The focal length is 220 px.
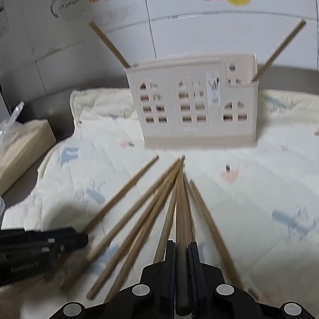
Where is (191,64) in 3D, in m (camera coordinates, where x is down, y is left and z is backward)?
(-0.129, -0.040, -0.275)

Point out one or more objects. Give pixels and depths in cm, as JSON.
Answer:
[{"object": "holder", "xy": [193, 110], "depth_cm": 31.7}]

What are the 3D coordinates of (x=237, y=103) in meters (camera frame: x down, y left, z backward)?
(-0.083, -0.109, -0.296)

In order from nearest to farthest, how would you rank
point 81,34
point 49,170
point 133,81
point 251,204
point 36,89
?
1. point 251,204
2. point 133,81
3. point 49,170
4. point 81,34
5. point 36,89

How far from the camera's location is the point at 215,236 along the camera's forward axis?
0.203m

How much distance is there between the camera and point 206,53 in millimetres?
395

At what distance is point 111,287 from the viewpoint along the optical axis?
0.585 feet

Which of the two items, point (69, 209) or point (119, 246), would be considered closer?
point (119, 246)

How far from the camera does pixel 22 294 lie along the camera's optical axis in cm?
17.9

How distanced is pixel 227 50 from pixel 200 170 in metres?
0.253

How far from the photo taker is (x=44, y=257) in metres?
0.141

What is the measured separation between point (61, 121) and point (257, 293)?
1.876ft

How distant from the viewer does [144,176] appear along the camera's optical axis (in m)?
0.316

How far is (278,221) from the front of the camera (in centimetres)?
20.3

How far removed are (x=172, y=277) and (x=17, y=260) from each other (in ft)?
0.393

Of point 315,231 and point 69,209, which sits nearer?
point 315,231

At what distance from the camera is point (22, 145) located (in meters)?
0.442

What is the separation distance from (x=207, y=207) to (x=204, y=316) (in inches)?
7.30
